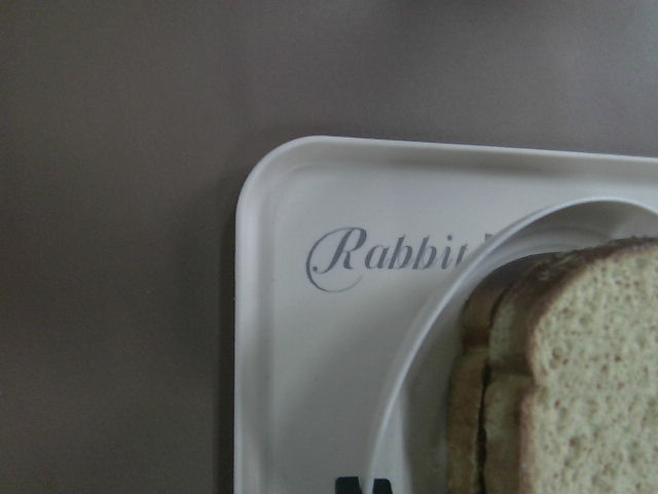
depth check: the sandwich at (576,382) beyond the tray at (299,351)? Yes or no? no
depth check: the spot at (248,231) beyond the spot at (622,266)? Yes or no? yes
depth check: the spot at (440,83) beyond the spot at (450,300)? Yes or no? yes
